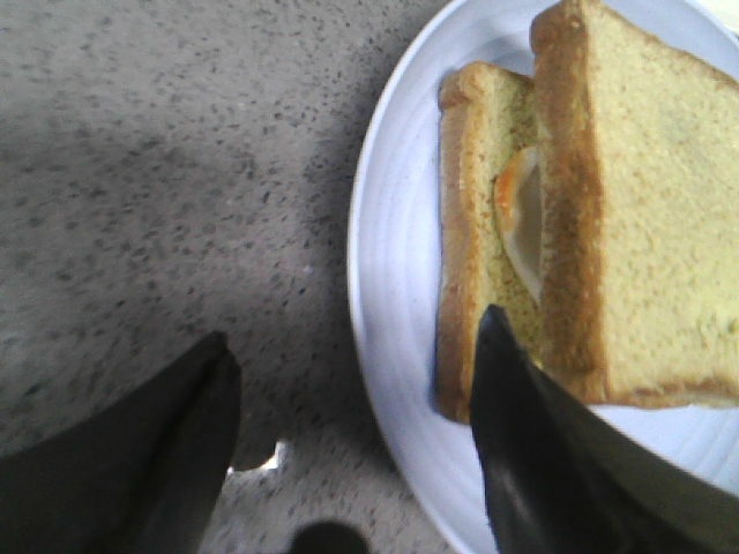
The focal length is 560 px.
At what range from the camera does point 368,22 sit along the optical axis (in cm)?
20.6

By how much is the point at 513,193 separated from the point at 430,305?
4.6 cm

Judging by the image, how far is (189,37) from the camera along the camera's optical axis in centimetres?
17.9

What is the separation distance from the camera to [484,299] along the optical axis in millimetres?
181

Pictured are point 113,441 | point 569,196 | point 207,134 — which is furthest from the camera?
point 207,134

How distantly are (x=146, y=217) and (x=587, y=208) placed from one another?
0.124 metres

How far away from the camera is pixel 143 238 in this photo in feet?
0.541

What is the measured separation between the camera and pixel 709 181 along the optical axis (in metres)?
0.179

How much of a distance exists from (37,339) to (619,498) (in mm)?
144

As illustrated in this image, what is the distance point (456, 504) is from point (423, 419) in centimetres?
2.6

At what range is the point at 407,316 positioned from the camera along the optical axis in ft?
0.612

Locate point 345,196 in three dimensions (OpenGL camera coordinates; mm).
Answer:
(-8, 19, -193)

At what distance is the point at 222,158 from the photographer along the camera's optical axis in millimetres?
177

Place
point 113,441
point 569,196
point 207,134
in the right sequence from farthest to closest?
point 207,134 → point 569,196 → point 113,441

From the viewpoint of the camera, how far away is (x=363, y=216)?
0.162 metres

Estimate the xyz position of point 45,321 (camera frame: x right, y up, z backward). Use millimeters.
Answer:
(-87, -19, -152)

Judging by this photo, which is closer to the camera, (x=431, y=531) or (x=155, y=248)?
(x=155, y=248)

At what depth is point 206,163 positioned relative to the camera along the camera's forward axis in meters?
0.175

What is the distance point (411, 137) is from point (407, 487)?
0.381 feet

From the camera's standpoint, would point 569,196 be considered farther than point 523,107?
No

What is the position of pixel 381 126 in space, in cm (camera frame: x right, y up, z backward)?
(0.3, 3.7, -16.7)

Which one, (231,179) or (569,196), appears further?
(231,179)

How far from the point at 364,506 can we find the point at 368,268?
3.01 inches
